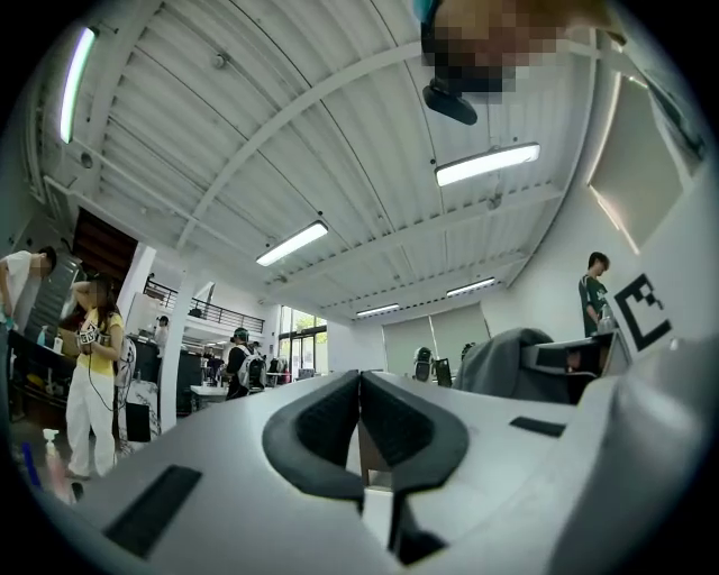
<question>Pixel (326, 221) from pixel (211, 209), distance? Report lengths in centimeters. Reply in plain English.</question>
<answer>The real-world distance between pixel (326, 221) and pixel (211, 209) is approximately 155.8 cm.</answer>
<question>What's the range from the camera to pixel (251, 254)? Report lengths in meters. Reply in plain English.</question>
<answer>The camera is separated from pixel (251, 254) by 2.568 m.</answer>
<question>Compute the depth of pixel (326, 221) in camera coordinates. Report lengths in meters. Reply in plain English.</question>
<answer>The camera is separated from pixel (326, 221) by 2.181 m.</answer>
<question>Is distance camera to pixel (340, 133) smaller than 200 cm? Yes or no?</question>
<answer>yes</answer>
